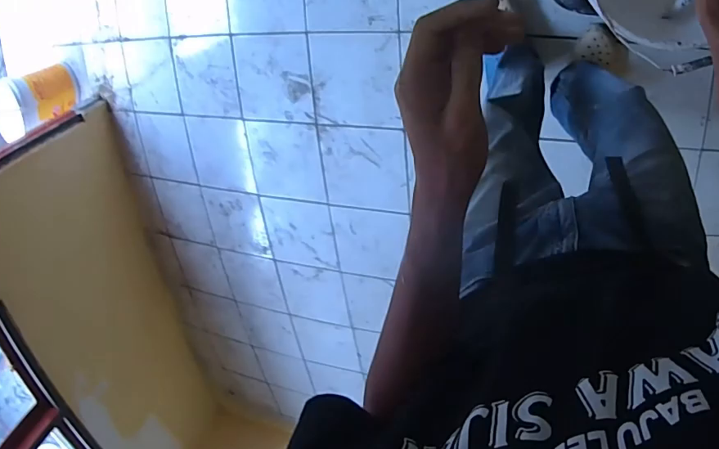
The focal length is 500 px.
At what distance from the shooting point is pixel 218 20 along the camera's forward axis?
1630 mm

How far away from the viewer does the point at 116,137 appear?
2.149 m

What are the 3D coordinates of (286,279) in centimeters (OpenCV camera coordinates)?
(-32.3, 24.3, 217.1)

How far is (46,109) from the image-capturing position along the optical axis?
78.96 inches

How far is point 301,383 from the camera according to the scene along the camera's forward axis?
100.55 inches

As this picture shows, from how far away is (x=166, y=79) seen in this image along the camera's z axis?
71.18 inches

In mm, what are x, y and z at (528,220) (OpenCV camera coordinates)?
(217, -2, 622)

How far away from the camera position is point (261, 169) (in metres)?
1.876

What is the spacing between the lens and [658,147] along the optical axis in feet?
2.124

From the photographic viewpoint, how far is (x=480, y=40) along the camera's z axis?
32.9 cm

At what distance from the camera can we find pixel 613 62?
115.4 centimetres
